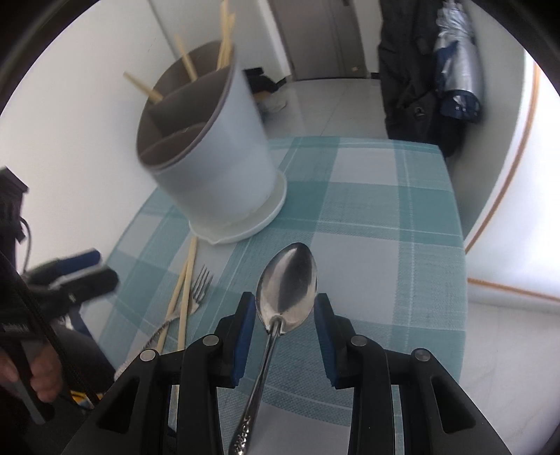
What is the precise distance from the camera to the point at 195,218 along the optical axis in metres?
0.199

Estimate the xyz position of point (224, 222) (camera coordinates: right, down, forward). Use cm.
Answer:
(-5.7, -2.0, 19.3)

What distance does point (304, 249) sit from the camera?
0.138m

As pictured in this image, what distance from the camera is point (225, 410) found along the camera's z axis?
11.6 cm

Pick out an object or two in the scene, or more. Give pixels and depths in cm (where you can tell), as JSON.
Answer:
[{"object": "fork", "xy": [200, 287], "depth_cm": 18.5}, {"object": "umbrella", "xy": [452, 70]}, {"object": "metal spoon", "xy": [287, 284], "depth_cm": 12.3}]

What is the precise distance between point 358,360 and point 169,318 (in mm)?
173

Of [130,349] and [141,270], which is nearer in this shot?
[130,349]

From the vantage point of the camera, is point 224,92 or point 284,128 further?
point 284,128

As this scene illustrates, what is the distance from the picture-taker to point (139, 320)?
0.586ft

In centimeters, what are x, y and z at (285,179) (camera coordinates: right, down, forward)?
(-0.1, -6.7, 22.2)

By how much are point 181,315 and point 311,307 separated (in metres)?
0.121

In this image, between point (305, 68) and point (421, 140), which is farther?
point (305, 68)

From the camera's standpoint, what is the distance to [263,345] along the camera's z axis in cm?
14.2

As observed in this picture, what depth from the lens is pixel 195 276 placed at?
0.195 m

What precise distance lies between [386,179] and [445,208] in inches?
2.78

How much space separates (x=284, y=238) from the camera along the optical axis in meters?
0.194

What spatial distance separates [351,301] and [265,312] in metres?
0.065

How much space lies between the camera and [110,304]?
0.662 ft
